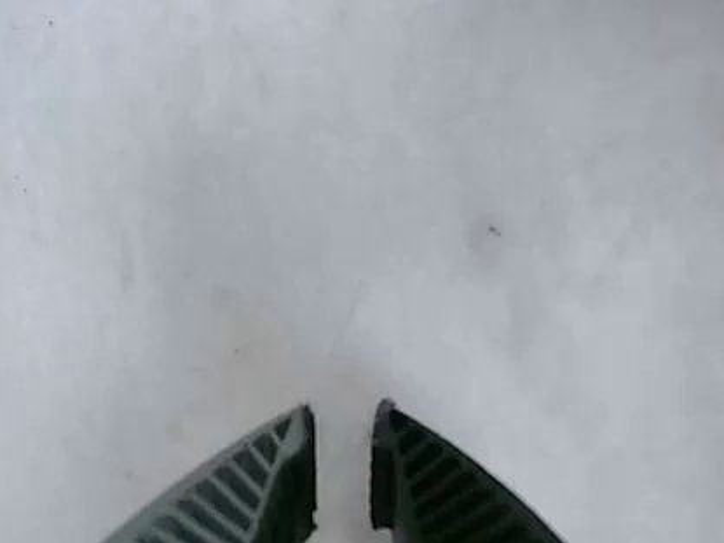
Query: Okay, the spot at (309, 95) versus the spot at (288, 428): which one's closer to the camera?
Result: spot at (288, 428)
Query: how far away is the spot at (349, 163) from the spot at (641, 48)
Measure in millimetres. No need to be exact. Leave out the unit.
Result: 53
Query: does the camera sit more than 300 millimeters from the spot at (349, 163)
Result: No.
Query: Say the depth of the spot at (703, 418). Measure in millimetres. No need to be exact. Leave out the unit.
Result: 117
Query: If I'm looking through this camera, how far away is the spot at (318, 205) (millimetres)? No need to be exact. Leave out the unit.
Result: 151
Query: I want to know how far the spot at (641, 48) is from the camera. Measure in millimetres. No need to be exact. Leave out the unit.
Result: 127
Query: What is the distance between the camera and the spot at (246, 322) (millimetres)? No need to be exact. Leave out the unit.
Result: 155
